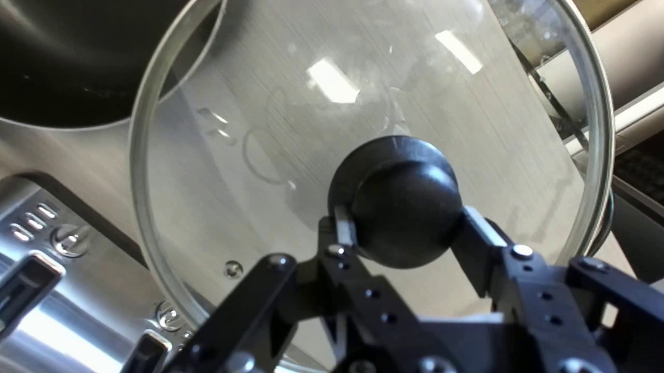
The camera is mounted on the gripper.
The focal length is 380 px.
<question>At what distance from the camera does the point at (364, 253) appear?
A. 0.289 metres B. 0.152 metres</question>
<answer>B</answer>
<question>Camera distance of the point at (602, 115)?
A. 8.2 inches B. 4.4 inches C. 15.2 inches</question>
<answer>A</answer>
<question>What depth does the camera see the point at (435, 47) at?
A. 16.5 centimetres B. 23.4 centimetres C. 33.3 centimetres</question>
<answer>C</answer>
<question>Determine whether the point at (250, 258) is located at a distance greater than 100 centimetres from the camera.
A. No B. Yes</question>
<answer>A</answer>
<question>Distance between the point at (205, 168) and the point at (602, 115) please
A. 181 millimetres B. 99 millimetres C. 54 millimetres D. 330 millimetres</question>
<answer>D</answer>
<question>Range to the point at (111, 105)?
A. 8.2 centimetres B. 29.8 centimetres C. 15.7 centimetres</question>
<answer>B</answer>
